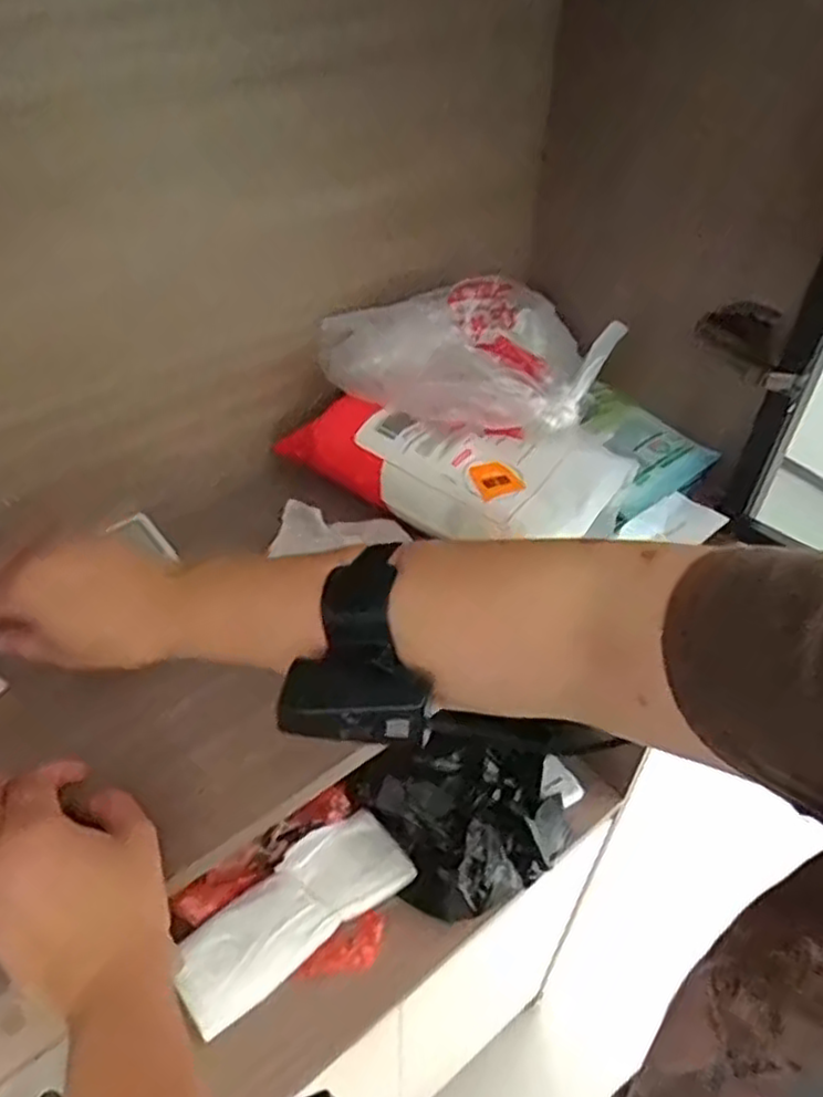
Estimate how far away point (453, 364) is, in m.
0.566
